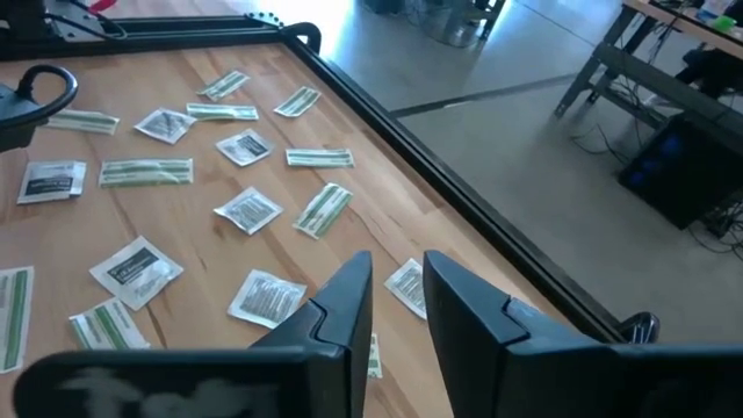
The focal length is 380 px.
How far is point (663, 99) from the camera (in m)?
2.50
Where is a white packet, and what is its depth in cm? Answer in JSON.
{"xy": [135, 273], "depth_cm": 33.2}
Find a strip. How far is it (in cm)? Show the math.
Pixel: (323, 209)
Edge pixels: (311, 201), (335, 219)
Size in the image = √((335 − 311)² + (219 − 201)²) = 30 px
True size ≈ 3.5 cm
Depth = focal length × true size / size in the image = 380 × 3.5 / 30 = 44.3 cm
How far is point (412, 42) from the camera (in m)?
3.14
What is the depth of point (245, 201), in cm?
42.0
